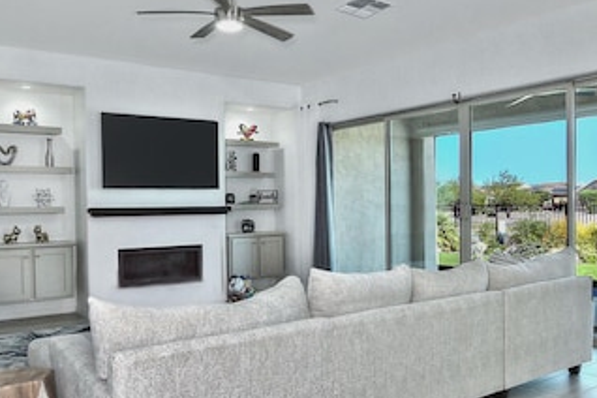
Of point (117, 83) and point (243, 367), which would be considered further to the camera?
point (117, 83)

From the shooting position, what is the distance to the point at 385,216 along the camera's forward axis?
720 cm

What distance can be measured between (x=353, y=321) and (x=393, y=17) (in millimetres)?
3343

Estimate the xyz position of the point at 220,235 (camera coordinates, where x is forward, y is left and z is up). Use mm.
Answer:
(7194, 980, -468)

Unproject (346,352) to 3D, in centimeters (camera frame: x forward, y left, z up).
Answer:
(267, -23, -72)

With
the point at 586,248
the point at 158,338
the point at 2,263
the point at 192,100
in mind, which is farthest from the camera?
the point at 192,100

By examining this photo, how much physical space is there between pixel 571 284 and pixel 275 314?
2327 millimetres

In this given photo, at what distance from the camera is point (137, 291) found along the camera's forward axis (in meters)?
6.54

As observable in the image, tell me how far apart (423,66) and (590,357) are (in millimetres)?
3530

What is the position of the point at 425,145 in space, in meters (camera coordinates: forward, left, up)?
(6.67, -1.48, 0.62)

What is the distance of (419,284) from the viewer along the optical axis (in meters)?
3.12

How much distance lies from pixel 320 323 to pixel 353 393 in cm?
41

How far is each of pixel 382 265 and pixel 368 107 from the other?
1980mm

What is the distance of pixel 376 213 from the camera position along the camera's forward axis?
7.36 m

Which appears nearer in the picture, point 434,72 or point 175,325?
point 175,325

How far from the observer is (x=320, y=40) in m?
5.84

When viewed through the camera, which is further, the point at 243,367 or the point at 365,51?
the point at 365,51

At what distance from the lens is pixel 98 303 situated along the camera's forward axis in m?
2.26

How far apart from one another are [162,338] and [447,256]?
4565mm

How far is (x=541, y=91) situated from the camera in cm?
521

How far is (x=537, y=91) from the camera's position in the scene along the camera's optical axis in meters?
5.24

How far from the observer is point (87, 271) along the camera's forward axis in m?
6.25

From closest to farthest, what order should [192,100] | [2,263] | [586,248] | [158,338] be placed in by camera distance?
1. [158,338]
2. [586,248]
3. [2,263]
4. [192,100]
